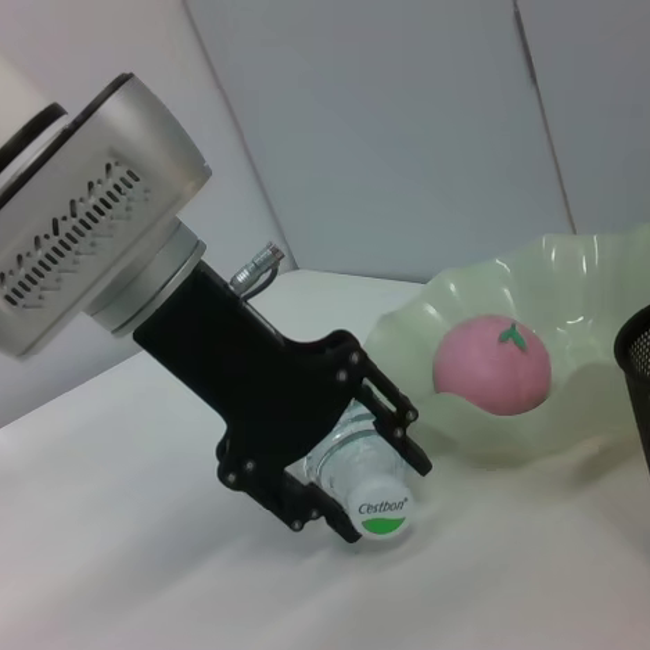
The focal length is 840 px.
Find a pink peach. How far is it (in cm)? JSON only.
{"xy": [491, 362], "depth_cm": 45.8}
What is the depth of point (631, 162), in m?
0.522
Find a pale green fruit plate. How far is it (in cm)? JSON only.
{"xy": [638, 277], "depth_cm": 52.2}
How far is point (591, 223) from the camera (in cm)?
57.0
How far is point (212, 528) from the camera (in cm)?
49.6
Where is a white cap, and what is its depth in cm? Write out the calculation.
Location: (383, 512)
Edges: (348, 507), (412, 507)
Size in the image = 412 − 348 = 64 px
Actual size ≈ 3.0 cm
Distance = focal length × actual size / size in the image = 840 × 3.0 / 64 = 39.4 cm
